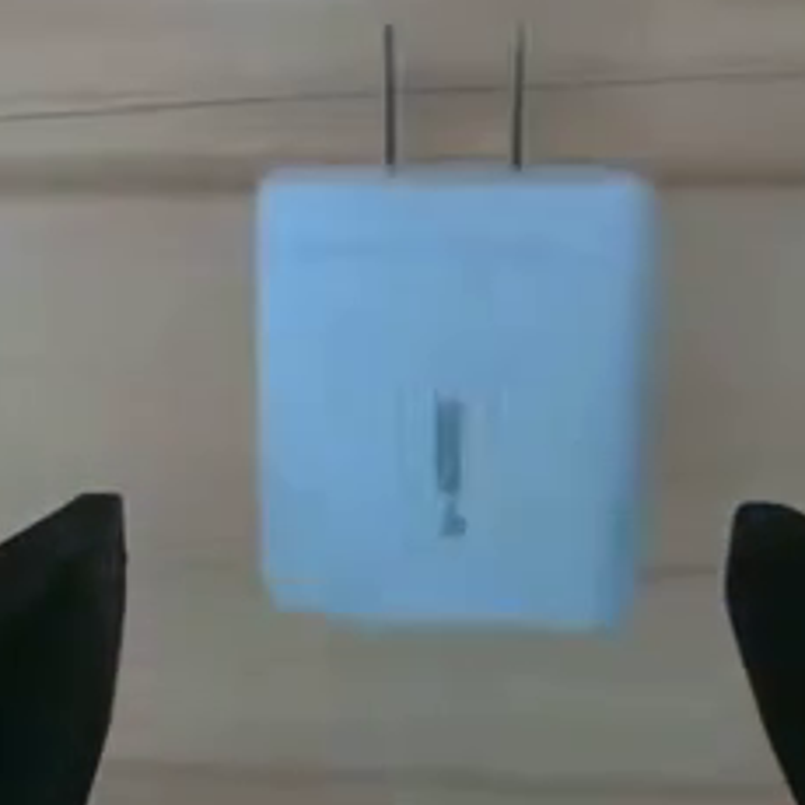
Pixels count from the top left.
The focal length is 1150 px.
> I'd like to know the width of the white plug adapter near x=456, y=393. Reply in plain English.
Edge to edge, the white plug adapter near x=456, y=393 spans 0.039 meters.
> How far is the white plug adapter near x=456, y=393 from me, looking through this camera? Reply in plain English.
Relative to the camera, the white plug adapter near x=456, y=393 sits at a depth of 0.113 meters.
